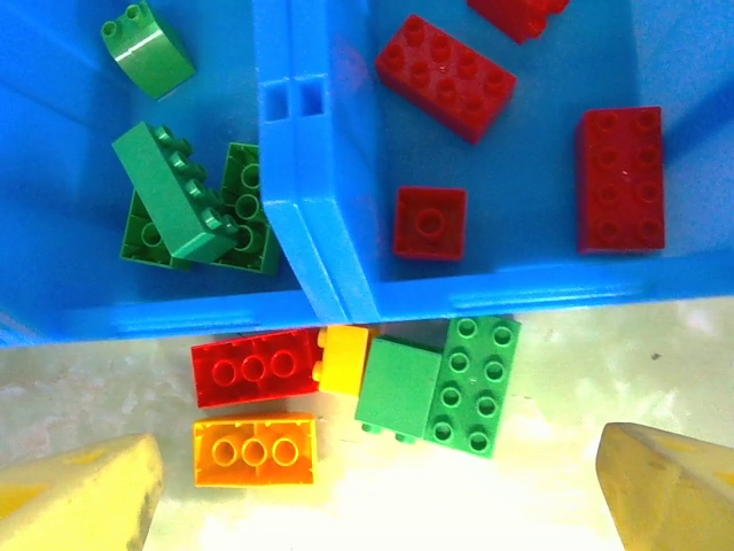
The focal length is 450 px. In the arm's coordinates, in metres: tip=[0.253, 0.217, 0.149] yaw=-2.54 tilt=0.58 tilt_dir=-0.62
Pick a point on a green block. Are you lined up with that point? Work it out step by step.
Green block: pixel (467, 404)
Going straight down, the gripper lands at: (430, 385)
Gap right in the picture ≈ 0.015 m
Gap up in the picture ≈ -0.010 m
Picture right, in the arm's axes = (cos(yaw), sin(yaw)) = (cos(-2.54), sin(-2.54)) = (-0.824, -0.566)
Picture up, in the arm's axes = (-sin(yaw), cos(yaw)) = (0.566, -0.824)
Move = gap right × picture right + gap up × picture up = 0.015 × (-0.824, -0.566) + (-0.010) × (0.566, -0.824) = (-0.018, 0.000) m
Goal = tip + move = (0.253, 0.217) + (-0.018, 0.000) = (0.235, 0.217) m
Length of the move = √((-0.018)² + 0.000²) = 0.018 m
Lined up (within 0.02 m)? 0.018 < 0.02, so yes
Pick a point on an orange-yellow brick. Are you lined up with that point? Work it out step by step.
Orange-yellow brick: pixel (264, 450)
Going straight down, the gripper lands at: (430, 385)
Gap right in the picture ≈ -0.082 m
Gap up in the picture ≈ -0.033 m
Picture right, in the arm's axes = (cos(yaw), sin(yaw)) = (cos(-2.54), sin(-2.54)) = (-0.824, -0.566)
Picture up, in the arm's axes = (-sin(yaw), cos(yaw)) = (0.566, -0.824)
Move = gap right × picture right + gap up × picture up = -0.082 × (-0.824, -0.566) + (-0.033) × (0.566, -0.824) = (0.049, 0.074) m
Goal = tip + move = (0.253, 0.217) + (0.049, 0.074) = (0.302, 0.291) m
Length of the move = √(0.049² + 0.074²) = 0.089 m
Lined up (within 0.02 m)? 0.089 ≥ 0.02, so no
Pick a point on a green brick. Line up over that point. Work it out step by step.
Green brick: pixel (143, 246)
Going straight down, the gripper lands at: (430, 385)
Gap right in the picture ≈ -0.154 m
Gap up in the picture ≈ 0.072 m
Picture right, in the arm's axes = (cos(yaw), sin(yaw)) = (cos(-2.54), sin(-2.54)) = (-0.824, -0.566)
Picture up, in the arm's axes = (-sin(yaw), cos(yaw)) = (0.566, -0.824)
Move = gap right × picture right + gap up × picture up = -0.154 × (-0.824, -0.566) + 0.072 × (0.566, -0.824) = (0.168, 0.028) m
Goal = tip + move = (0.253, 0.217) + (0.168, 0.028) = (0.421, 0.245) m
Length of the move = √(0.168² + 0.028²) = 0.170 m
Lined up before moving (within 0.02 m)? 0.170 ≥ 0.02, so no
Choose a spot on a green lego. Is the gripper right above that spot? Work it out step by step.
Green lego: pixel (185, 209)
Going straight down, the gripper lands at: (430, 385)
Gap right in the picture ≈ -0.101 m
Gap up in the picture ≈ 0.078 m
Picture right, in the arm's axes = (cos(yaw), sin(yaw)) = (cos(-2.54), sin(-2.54)) = (-0.824, -0.566)
Picture up, in the arm's axes = (-sin(yaw), cos(yaw)) = (0.566, -0.824)
Move = gap right × picture right + gap up × picture up = -0.101 × (-0.824, -0.566) + 0.078 × (0.566, -0.824) = (0.127, -0.007) m
Goal = tip + move = (0.253, 0.217) + (0.127, -0.007) = (0.380, 0.210) m
Length of the move = √(0.127² + (-0.007)²) = 0.127 m
Lined up (within 0.02 m)? 0.127 ≥ 0.02, so no
